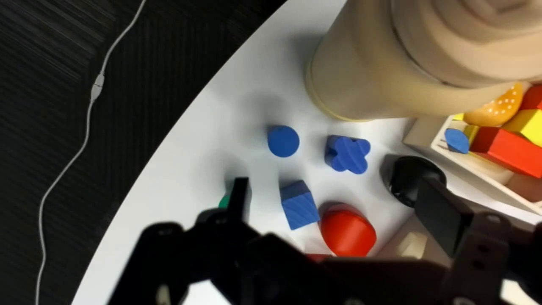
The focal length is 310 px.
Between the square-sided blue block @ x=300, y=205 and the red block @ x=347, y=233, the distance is 6.0cm.
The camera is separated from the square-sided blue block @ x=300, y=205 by 29.0cm.
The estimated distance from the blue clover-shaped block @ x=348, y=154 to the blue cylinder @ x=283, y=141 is 7.1cm.
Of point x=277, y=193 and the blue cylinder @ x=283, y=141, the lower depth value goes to the blue cylinder @ x=283, y=141.
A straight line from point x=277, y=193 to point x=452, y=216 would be 23.3cm long.
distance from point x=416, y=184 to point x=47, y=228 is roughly 127.5cm
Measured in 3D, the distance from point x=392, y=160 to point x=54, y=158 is 116.3cm.
